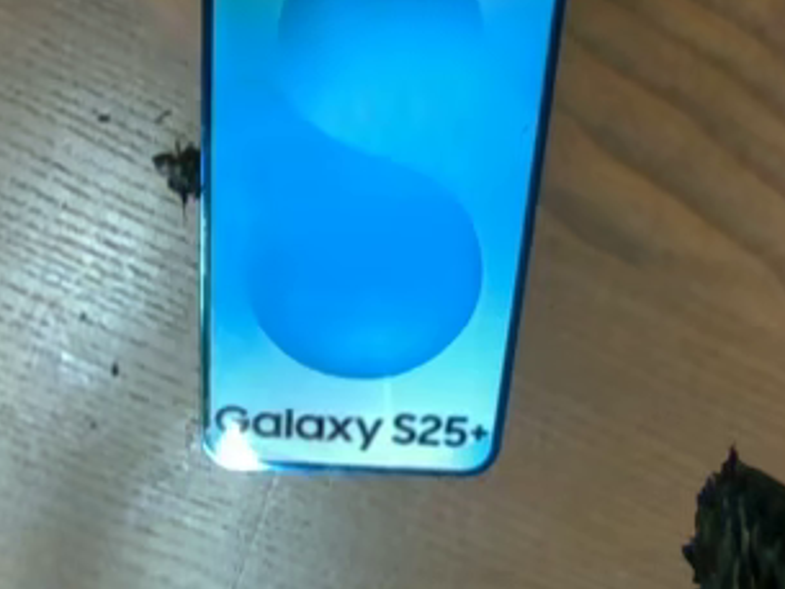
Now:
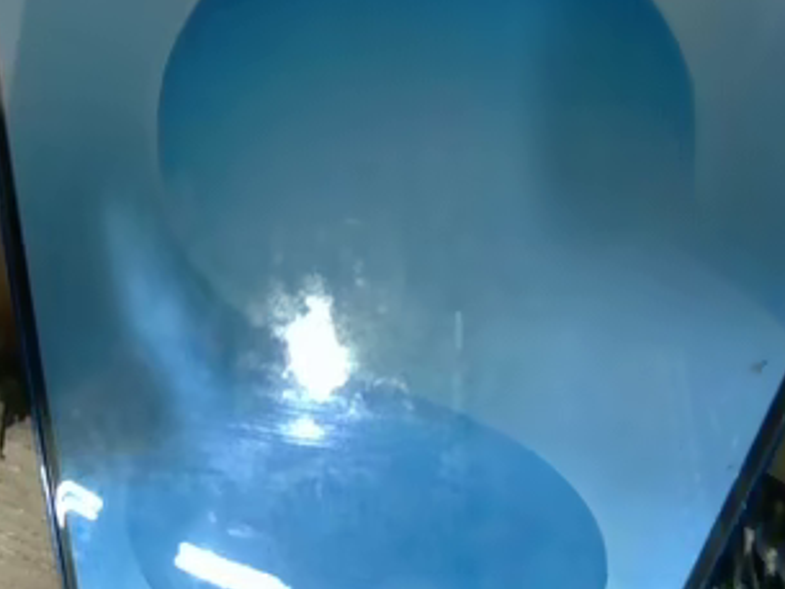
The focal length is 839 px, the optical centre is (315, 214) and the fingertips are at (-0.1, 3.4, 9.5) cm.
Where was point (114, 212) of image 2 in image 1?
[254, 77]
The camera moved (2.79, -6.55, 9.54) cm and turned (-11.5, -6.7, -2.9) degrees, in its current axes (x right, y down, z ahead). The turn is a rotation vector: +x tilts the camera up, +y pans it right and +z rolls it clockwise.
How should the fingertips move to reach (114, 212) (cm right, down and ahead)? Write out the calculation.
In image 1: (254, 77)
Lens distortion: small
With the camera's turn undone = (254, 77) rotated by (11.5, 6.7, 2.9) degrees = (364, -105)
Parallax in y = -105 − 212 = -317 px
Pixels from centre = -105 − 214 = -319 px
Depth = (focal length × move down − pixels from centre × move ahead) ÷ parallax = (839 × (-6.55) − (-319) × 9.54) ÷ (-317) = (-5495.45 − (-3043.26)) ÷ (-317) = -2452.19 ÷ (-317) = 7.7 cm
Right of the camera = (x − centre x) × depth ÷ focal length = (114 − 315) × 7.7 ÷ 839 = -1.8 cm
Down from the camera = (y − centre y) × depth ÷ focal length = (212 − 214) × 7.7 ÷ 839 = 0.0 cm
From the fingertips = (right, down, depth) − fingertips = (-1.8, 0.0, 7.7) − (-0.1, 3.4, 9.5) = (-1.7, -3.4, -1.8) cm
Would the fingertips close on that exact spot? no
